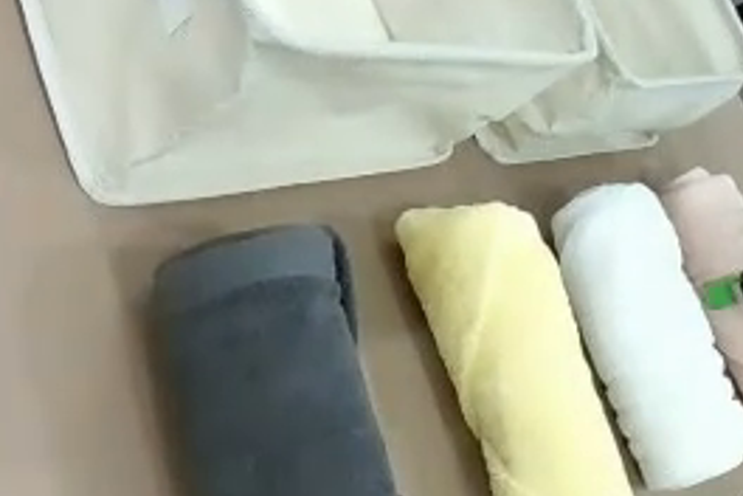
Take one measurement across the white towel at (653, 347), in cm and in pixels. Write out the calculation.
Real span ≈ 20.5 cm
Edges: (591, 193), (706, 477)
Span in the image = √((706 - 591)² + (477 - 193)²) = 306 px
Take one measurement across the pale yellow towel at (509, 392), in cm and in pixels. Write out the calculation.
Real span ≈ 7.3 cm
Edges: (462, 410), (586, 364)
Span in the image = √((586 - 462)² + (410 - 364)²) = 132 px
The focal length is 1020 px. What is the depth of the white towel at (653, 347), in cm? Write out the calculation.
Distance = focal length × real span / span in the image = 1020 × 20.5 / 306 = 68.3 cm
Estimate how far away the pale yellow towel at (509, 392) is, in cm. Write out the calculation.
Distance = focal length × real span / span in the image = 1020 × 7.3 / 132 = 56.4 cm
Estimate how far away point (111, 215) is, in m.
0.44
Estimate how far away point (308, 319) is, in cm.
41.1
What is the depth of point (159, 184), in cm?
45.0
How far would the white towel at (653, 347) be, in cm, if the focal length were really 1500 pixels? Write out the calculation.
Distance = focal length × real span / span in the image = 1500 × 20.5 / 306 = 100.5 cm
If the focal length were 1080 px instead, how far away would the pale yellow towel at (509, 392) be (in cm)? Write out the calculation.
Distance = focal length × real span / span in the image = 1080 × 7.3 / 132 = 59.7 cm
